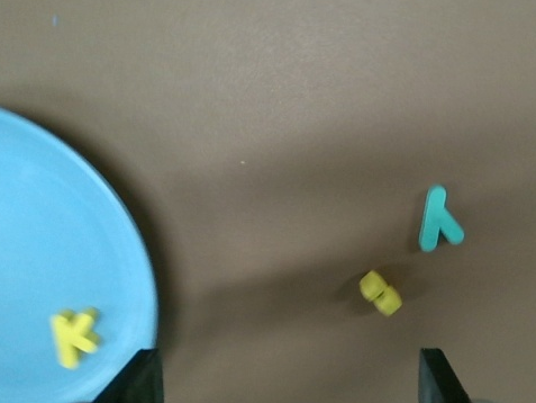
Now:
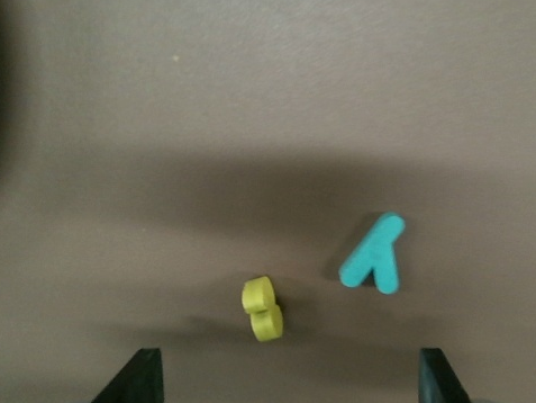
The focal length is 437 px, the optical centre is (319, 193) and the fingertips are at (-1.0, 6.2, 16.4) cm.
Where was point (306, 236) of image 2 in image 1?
[384, 230]
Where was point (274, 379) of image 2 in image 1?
[412, 337]
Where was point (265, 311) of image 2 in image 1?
[382, 293]
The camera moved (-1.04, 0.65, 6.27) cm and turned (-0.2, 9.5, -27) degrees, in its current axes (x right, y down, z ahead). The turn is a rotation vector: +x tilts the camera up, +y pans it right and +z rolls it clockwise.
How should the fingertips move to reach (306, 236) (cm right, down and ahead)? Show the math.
In image 1: (384, 230)
Lens distortion: small
Without the rotation = (384, 230) rotated by (0.2, -9.5, 27) degrees = (290, 237)
Parallax in x = 290 − 306 = -16 px
Pixels from centre = 290 − 319 = -29 px
Depth = (focal length × move right − pixels from centre × move ahead) / parallax = (437 × (-1.04) − (-29) × 6.27) / (-16) = (-454.48 − (-181.83)) / (-16) = -272.65 / (-16) = 17.0 cm
Right of the camera = (x − centre x) × depth / focal length = (306 − 319) × 17.0 / 437 = -0.5 cm
Down from the camera = (y − centre y) × depth / focal length = (236 − 193) × 17.0 / 437 = 1.7 cm
Offset = (right, down, depth) − fingertips = (-0.5, 1.7, 17.0) − (-1.0, 6.2, 16.4) = (0.5, -4.5, 0.6) cm
Between the fingers? no
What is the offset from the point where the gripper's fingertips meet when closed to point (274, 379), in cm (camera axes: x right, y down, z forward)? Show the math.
In image 1: (412, 337)
Lens distortion: small
Without the rotation = (412, 337) rotated by (0.2, -9.5, 27) degrees = (267, 344)
Parallax in y = 344 − 379 = -35 px
Pixels from centre = 344 − 193 = 151 px
Depth = (focal length × move down − pixels from centre × move ahead) / parallax = (437 × 0.65 − 151 × 6.27) / (-35) = (284.05 − 946.77) / (-35) = -662.72 / (-35) = 18.9 cm
Right of the camera = (x − centre x) × depth / focal length = (274 − 319) × 18.9 / 437 = -1.9 cm
Down from the camera = (y − centre y) × depth / focal length = (379 − 193) × 18.9 / 437 = 8.0 cm
Offset = (right, down, depth) − fingertips = (-1.9, 8.0, 18.9) − (-1.0, 6.2, 16.4) = (-0.9, 1.8, 2.5) cm
Between the fingers? no
